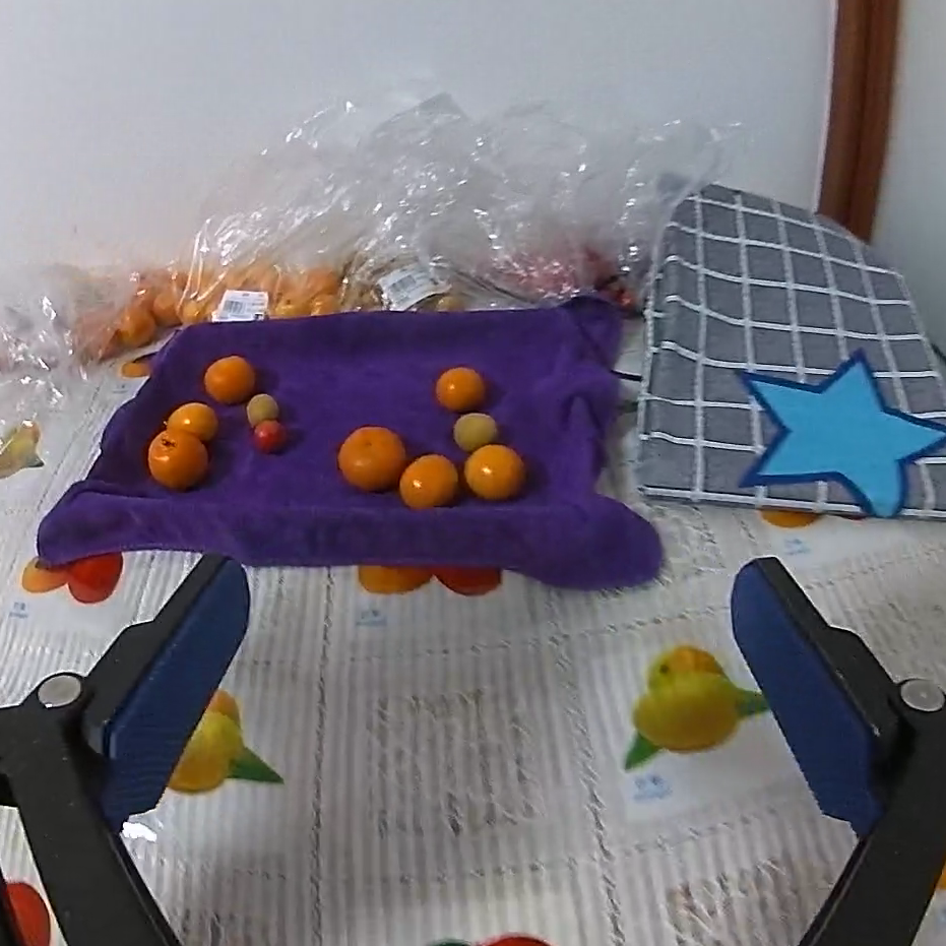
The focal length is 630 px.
**From the camera's point of view, which is nearer: the small orange fruit located at [374, 455] or the purple towel located at [334, 372]?**
The small orange fruit

**From the camera's point of view, which is nearer: the grey checked cloth located at [763, 286] or the blue star located at [836, 432]?**
The blue star

**Tell me how wide the small orange fruit located at [374, 455] is. Give it in cm.**
4.0 cm

